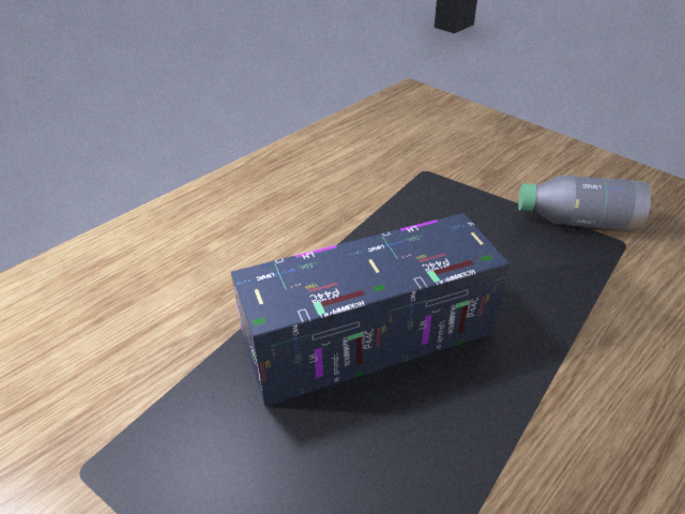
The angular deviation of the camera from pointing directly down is 49 deg.
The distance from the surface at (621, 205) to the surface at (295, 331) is 386 mm.
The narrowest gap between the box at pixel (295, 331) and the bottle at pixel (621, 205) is 127 mm.
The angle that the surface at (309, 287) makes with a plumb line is 90 deg.
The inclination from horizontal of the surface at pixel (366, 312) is 90 deg.
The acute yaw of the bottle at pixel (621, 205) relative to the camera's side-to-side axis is 9 deg.
